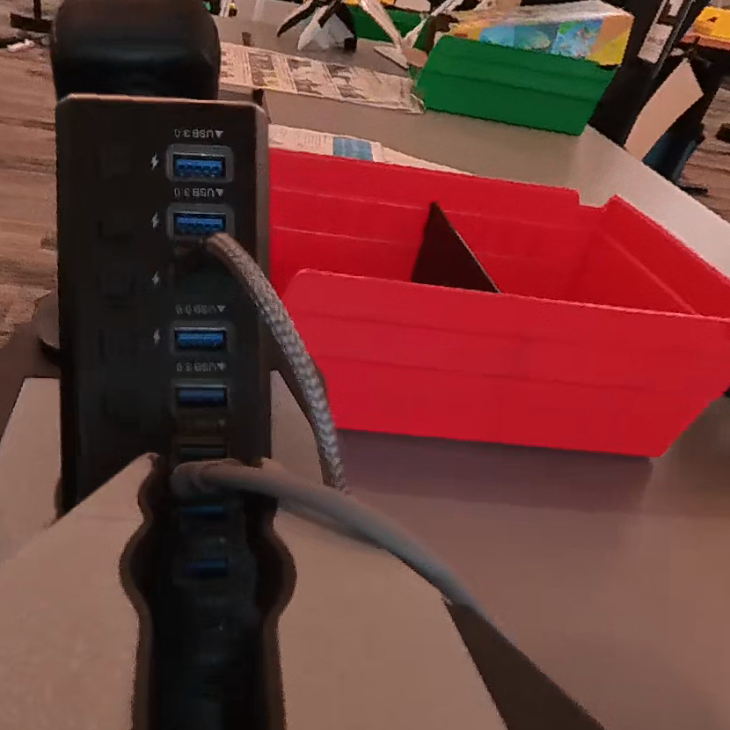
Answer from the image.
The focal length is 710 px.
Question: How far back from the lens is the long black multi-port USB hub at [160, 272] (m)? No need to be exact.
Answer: Its depth is about 0.17 metres.

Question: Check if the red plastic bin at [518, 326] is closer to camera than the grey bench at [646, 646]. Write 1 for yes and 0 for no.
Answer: 0

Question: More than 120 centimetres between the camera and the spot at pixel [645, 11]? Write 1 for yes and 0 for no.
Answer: 1

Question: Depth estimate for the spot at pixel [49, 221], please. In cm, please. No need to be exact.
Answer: Close to 260 centimetres.

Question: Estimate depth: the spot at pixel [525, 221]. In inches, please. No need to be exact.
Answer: Looks like 25 inches.

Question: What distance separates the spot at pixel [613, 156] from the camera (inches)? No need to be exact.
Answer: Somewhere near 51 inches.

